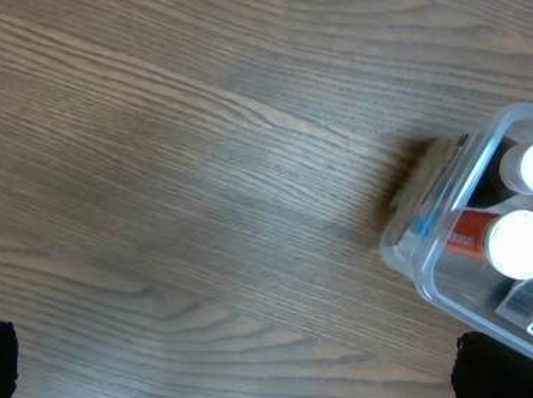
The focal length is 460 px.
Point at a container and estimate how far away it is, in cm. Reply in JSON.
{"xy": [455, 284], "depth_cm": 36.7}
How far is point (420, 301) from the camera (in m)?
0.365
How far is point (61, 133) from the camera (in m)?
0.346
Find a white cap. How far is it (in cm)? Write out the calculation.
Pixel: (522, 240)
Endpoints: (520, 210), (520, 278)
Span in pixels = 278 - 210 = 68 px
Actual span: about 3.3 cm
Distance = focal length * actual span / span in pixels = 460 * 3.3 / 68 = 22.3 cm
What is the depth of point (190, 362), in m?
0.355
